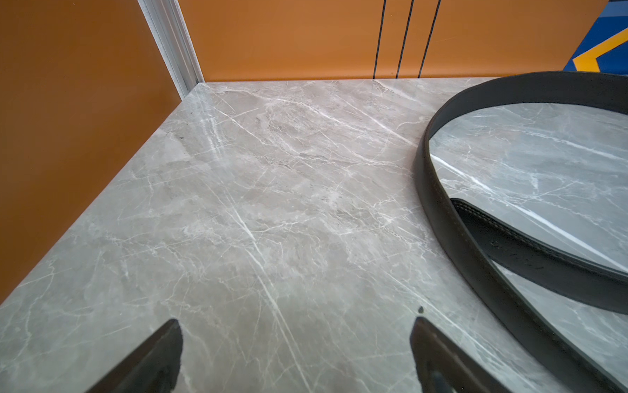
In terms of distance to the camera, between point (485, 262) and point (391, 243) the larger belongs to point (391, 243).
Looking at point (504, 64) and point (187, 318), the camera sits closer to point (187, 318).
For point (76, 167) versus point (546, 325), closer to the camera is point (546, 325).
